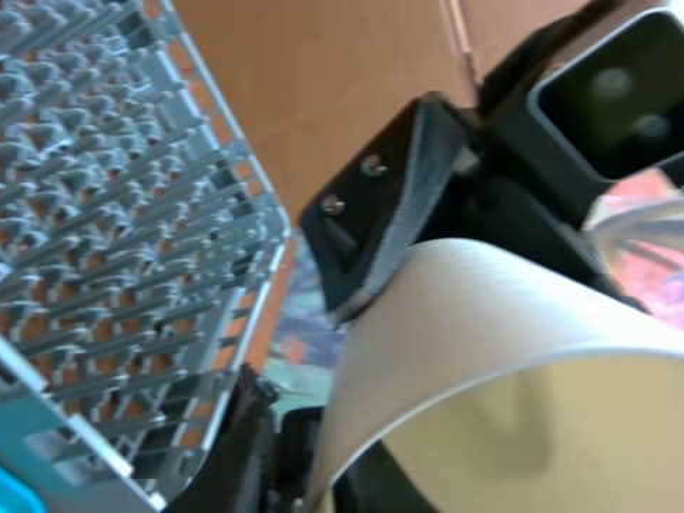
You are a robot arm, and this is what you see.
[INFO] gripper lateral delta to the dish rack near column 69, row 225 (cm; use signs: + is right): -22.9
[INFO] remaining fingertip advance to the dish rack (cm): 34.5
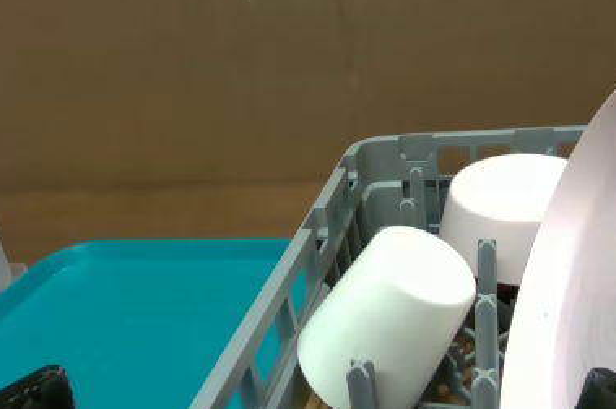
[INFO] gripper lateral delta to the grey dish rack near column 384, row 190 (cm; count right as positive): 5.2
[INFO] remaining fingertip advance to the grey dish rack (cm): 36.3
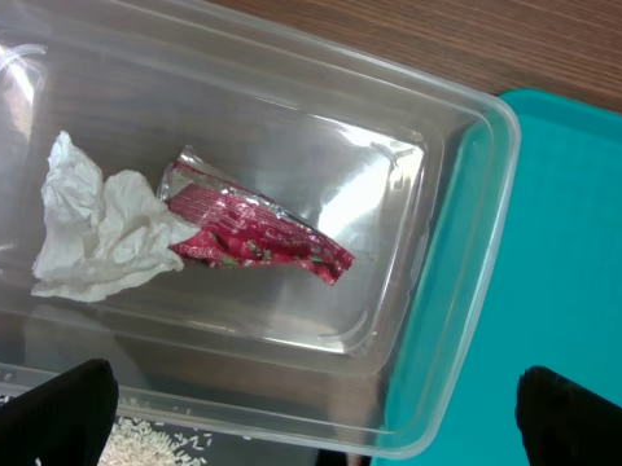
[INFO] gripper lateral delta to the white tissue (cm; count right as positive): -11.6
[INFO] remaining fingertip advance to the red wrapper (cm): 16.2
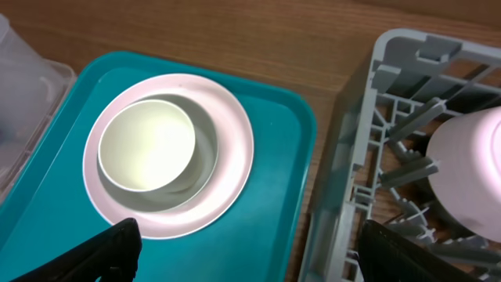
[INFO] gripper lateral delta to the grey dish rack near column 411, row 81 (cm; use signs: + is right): 17.1
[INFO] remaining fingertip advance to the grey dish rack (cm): 19.7
